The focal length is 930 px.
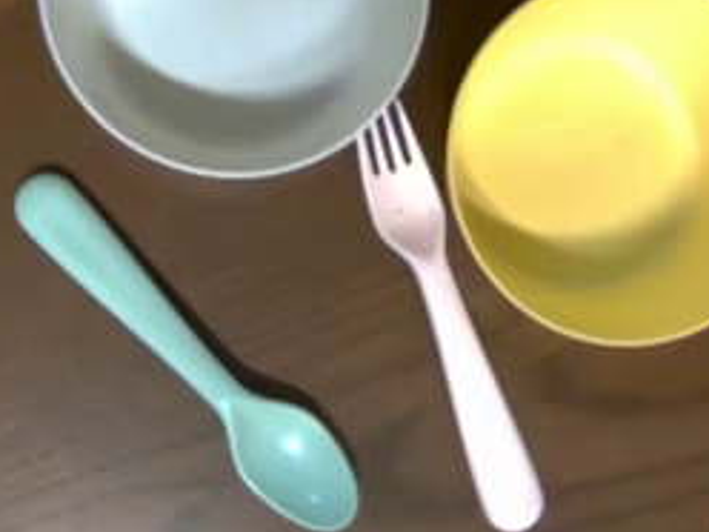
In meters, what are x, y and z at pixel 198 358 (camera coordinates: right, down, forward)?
(-0.054, 0.032, 0.320)

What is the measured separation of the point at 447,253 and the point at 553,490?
95 millimetres

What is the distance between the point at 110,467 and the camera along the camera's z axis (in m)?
0.32

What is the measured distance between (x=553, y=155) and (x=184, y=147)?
0.13 m

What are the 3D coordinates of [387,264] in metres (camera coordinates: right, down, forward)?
(0.011, -0.001, 0.335)

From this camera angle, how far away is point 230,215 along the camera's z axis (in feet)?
1.07

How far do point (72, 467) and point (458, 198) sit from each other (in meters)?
0.16

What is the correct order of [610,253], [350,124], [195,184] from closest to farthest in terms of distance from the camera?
[350,124] → [195,184] → [610,253]

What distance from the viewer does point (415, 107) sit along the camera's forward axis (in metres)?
0.34

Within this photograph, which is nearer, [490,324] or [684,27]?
[684,27]

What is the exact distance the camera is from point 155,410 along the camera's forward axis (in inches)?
12.75

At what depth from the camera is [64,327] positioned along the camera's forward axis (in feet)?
1.04

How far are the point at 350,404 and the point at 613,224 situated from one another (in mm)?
116

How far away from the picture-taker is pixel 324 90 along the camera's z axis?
32.0 cm

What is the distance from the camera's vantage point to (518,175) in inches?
13.34

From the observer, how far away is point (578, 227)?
0.34 meters

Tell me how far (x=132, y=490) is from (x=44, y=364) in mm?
54

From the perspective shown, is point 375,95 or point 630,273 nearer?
point 375,95

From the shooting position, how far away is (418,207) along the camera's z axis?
0.33m

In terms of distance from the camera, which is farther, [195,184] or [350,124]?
[195,184]

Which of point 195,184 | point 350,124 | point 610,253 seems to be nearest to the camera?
point 350,124

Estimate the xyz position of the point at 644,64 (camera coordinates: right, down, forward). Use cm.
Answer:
(10.3, -7.2, 33.8)

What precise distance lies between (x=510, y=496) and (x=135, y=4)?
217 millimetres
